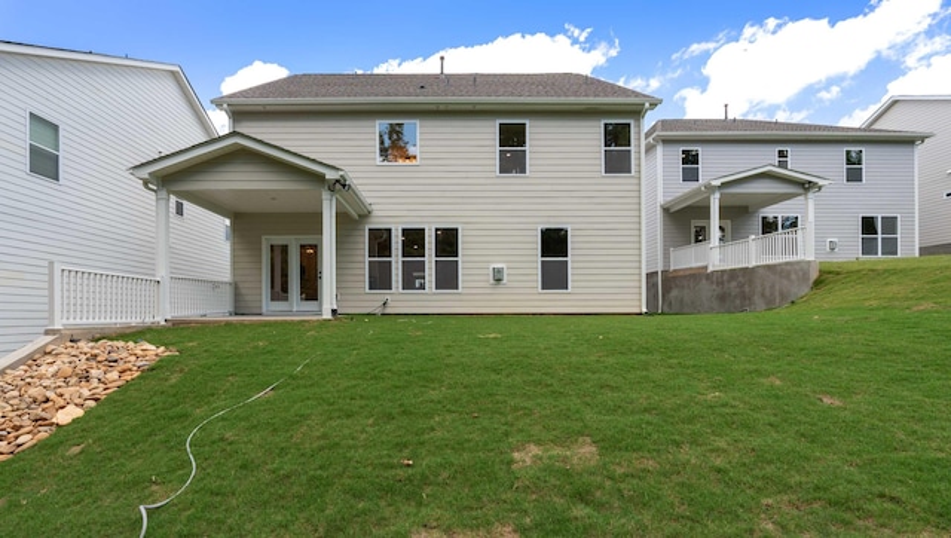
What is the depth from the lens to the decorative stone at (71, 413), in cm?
461.7
